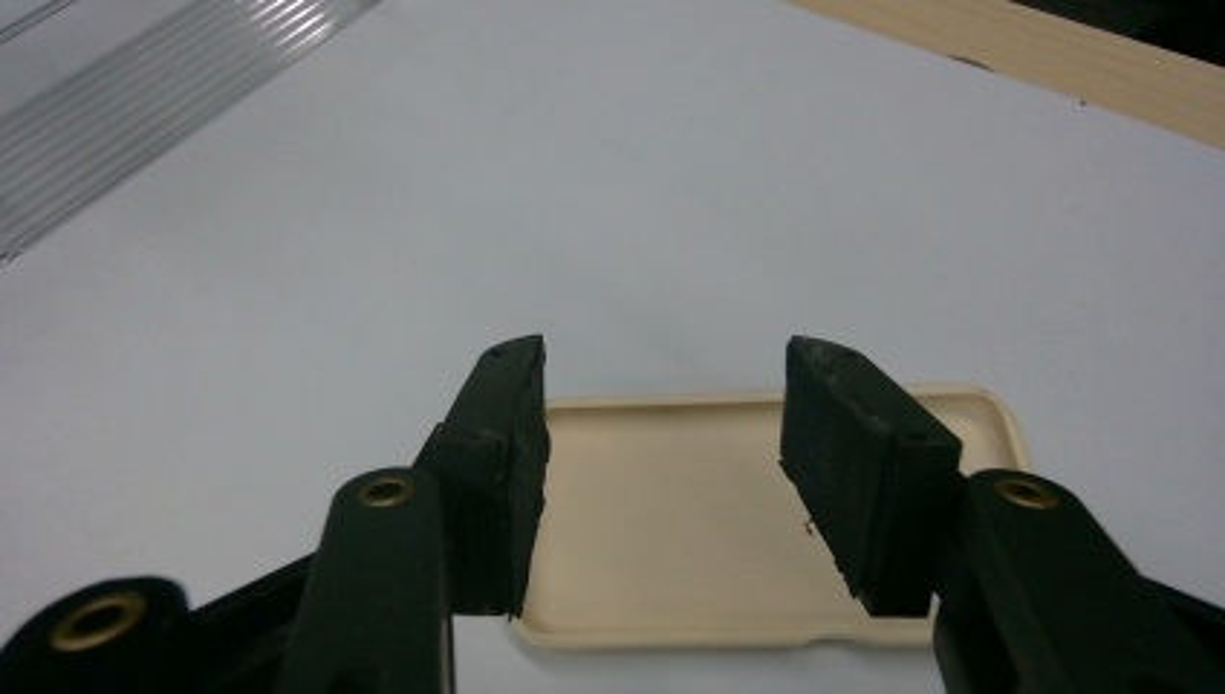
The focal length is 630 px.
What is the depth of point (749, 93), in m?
0.303
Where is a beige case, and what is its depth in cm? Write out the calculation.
Location: (683, 562)
Edges: (723, 397), (723, 646)
Apparent size = 646 - 397 = 249 px
Real size ≈ 8.0 cm
Distance = focal length · real size / apparent size = 630 · 8.0 / 249 = 20.2 cm
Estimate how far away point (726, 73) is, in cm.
31.1
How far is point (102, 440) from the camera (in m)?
0.237
